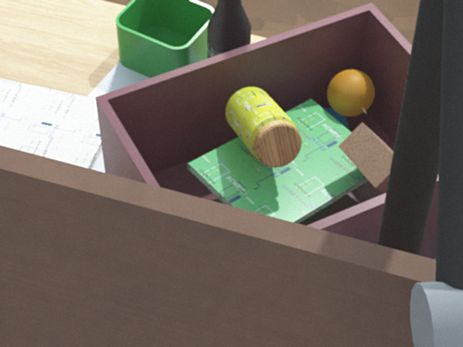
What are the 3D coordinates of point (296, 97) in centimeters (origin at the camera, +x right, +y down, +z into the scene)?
(9.0, -10.5, 140.6)

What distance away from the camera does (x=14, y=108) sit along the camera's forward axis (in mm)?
1441

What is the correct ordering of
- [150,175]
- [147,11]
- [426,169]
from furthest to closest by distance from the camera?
[147,11], [150,175], [426,169]

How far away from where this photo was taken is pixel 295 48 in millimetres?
1330

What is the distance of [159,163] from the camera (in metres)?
1.36

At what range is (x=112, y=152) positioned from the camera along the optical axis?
1.25 meters

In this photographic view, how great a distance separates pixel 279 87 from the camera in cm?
137.2

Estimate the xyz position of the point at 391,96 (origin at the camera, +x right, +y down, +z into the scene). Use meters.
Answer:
(0.218, -0.105, 1.374)

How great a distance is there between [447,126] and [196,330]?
0.917ft

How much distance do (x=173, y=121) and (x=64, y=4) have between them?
40.3 cm

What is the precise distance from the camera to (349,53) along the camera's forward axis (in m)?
1.39

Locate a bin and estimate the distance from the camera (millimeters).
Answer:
[166, 29], 1567 millimeters

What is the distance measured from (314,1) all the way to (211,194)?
178.7 centimetres

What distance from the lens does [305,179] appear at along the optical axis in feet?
4.18

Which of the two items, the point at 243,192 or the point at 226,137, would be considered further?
the point at 226,137

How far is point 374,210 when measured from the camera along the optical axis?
113.2 cm

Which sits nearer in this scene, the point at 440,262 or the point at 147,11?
the point at 440,262

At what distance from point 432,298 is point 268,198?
66.8cm

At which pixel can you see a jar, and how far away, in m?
[263, 127], 1.200 m
